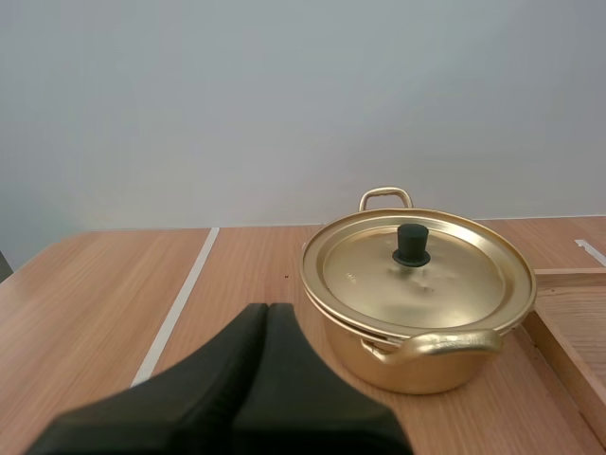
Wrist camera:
**Give me the width of the round golden metal pot near (418, 329), please. (in inches) Return JSON.**
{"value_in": 6.4}

**How far apart, point to point, are the round golden metal pot near (418, 329) and the lid near (394, 272)? (in inches) Return JSON.**
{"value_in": 2.1}

